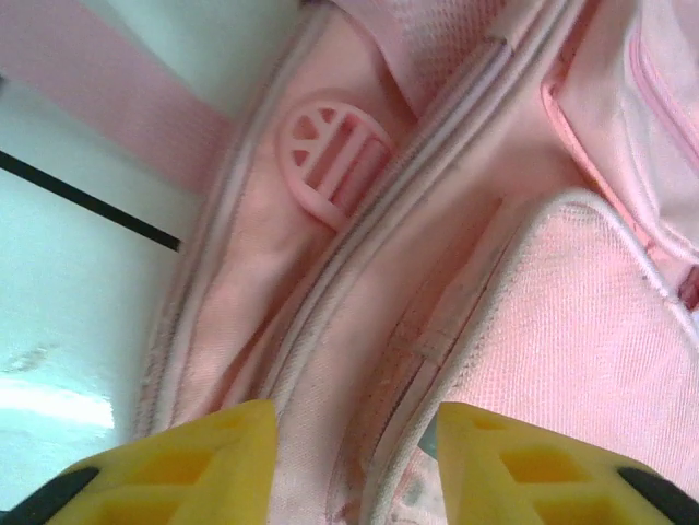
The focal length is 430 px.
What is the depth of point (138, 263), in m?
0.133
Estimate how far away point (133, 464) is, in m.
0.065
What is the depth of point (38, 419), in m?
0.132
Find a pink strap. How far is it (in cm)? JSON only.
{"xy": [59, 49], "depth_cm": 10.8}
